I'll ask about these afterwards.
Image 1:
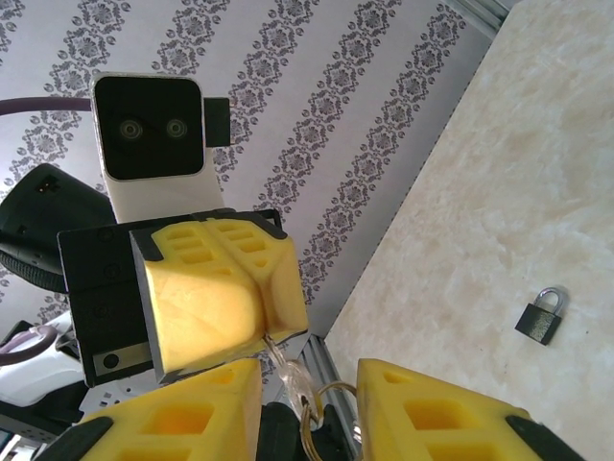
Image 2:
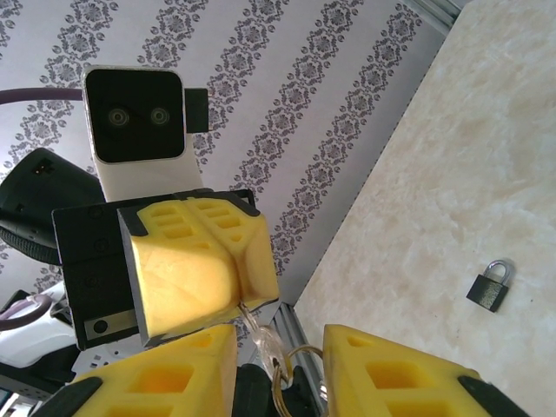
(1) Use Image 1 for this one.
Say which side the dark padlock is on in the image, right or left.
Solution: Right
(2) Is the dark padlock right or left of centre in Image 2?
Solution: Right
